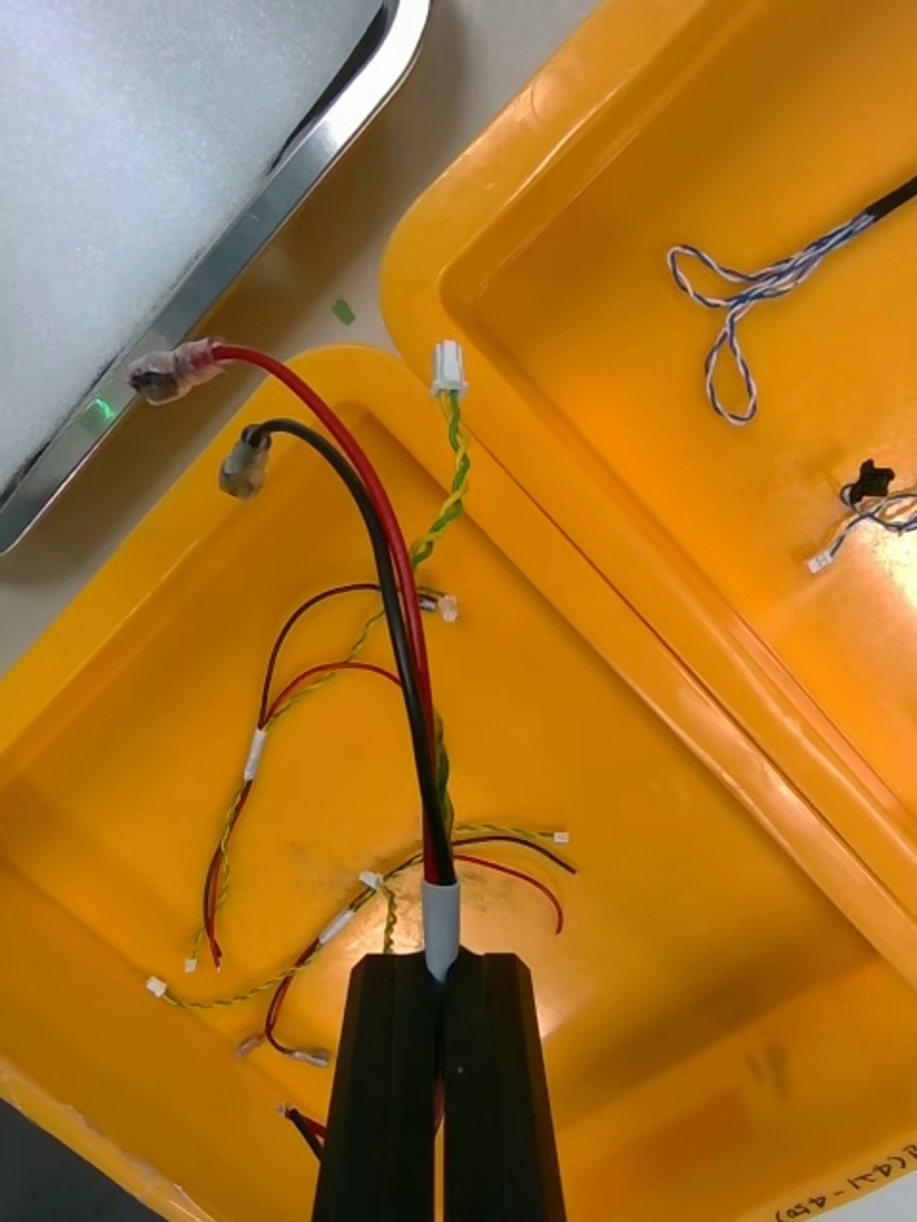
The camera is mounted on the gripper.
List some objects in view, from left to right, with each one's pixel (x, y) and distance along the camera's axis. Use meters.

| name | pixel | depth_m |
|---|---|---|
| silver metal tray | [392, 42] | 0.196 |
| yellow plastic tray | [721, 1041] | 0.333 |
| yellow plastic tray | [740, 130] | 0.221 |
| blue white twisted cable | [784, 275] | 0.227 |

